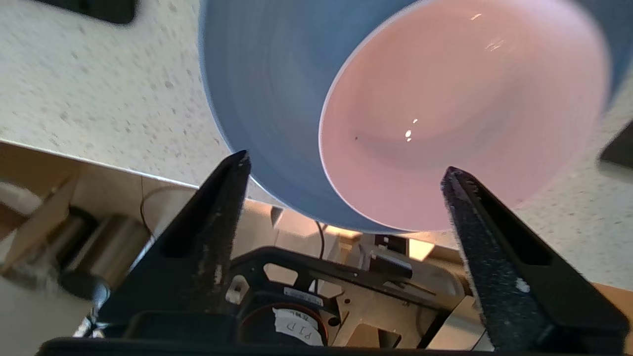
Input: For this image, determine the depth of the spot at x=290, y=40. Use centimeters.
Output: around 17.5 cm
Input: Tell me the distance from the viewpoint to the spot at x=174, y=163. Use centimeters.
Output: around 22.9 cm
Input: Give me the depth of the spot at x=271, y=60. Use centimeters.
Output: around 18.2 cm
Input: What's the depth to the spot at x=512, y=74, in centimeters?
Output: around 18.4 cm
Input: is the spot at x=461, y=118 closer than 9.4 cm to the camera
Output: nope
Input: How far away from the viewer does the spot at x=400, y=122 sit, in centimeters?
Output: around 20.8 cm
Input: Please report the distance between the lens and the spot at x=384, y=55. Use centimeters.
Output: around 18.1 cm
